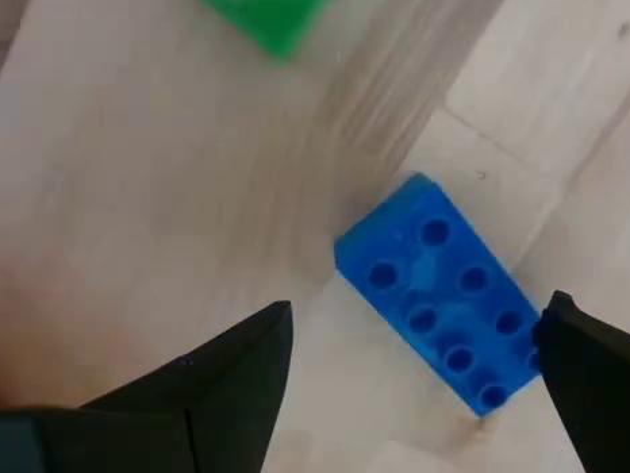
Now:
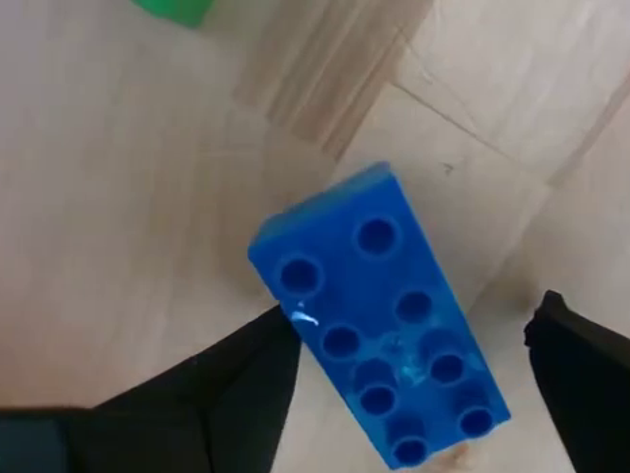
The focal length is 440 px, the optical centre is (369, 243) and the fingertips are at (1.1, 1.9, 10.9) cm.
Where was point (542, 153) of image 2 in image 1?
[555, 164]
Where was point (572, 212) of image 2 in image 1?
[579, 211]
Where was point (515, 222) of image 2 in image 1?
[535, 218]
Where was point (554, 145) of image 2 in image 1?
[565, 158]
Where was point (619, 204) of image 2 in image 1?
[615, 205]
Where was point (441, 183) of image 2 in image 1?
[477, 187]
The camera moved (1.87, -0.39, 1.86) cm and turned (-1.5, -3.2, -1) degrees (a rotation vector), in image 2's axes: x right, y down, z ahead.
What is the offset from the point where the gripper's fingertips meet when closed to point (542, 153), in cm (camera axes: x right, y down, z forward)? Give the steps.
Match in image 1: (555, 164)
Lens distortion: small
Corrected for the turn = (555, 164) rotated by (1.5, 3.2, 1) degrees = (587, 153)
Parallax in x = 587 - 542 = 45 px
Pixels from centre = 587 - 369 = 218 px
Depth = (focal length · move right - pixels from centre · move ahead) / parallax = (440 · 1.87 - 218 · 1.86) / 45 = (822.8 - 405.48) / 45 = 417.32 / 45 = 9.3 cm
Right of the camera = (x - centre x) · depth / focal length = (542 - 369) · 9.3 / 440 = 3.7 cm
Down from the camera = (y - centre y) · depth / focal length = (153 - 243) · 9.3 / 440 = -1.9 cm
Offset = (right, down, depth) - fingertips = (3.7, -1.9, 9.3) - (1.1, 1.9, 10.9) = (2.6, -3.8, -1.6) cm
Between the fingers? no
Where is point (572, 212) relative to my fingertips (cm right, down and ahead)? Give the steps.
Match in image 1: (579, 211)
Lens distortion: small
Corrected for the turn = (579, 211) rotated by (1.5, 3.2, 1) degrees = (611, 202)
Parallax in x = 611 - 572 = 39 px
Pixels from centre = 611 - 369 = 242 px
Depth = (focal length · move right - pixels from centre · move ahead) / parallax = (440 · 1.87 - 242 · 1.86) / 39 = (822.8 - 450.12) / 39 = 372.68 / 39 = 9.6 cm
Right of the camera = (x - centre x) · depth / focal length = (572 - 369) · 9.6 / 440 = 4.4 cm
Down from the camera = (y - centre y) · depth / focal length = (212 - 243) · 9.6 / 440 = -0.7 cm
Offset = (right, down, depth) - fingertips = (4.4, -0.7, 9.6) - (1.1, 1.9, 10.9) = (3.3, -2.6, -1.3) cm
Between the fingers? no
